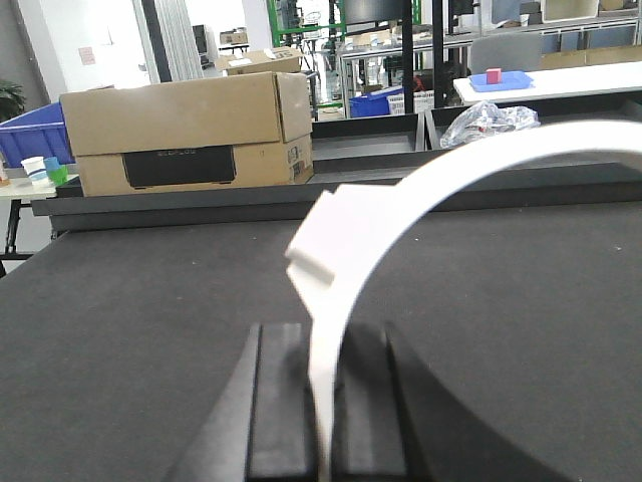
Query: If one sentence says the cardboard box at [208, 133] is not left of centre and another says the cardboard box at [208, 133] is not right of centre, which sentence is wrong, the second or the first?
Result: the first
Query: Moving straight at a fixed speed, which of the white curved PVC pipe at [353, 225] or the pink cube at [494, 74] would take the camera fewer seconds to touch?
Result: the white curved PVC pipe
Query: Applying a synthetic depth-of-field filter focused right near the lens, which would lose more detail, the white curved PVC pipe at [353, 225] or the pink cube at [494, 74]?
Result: the pink cube
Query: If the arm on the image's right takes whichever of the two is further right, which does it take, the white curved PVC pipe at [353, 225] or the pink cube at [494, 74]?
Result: the pink cube
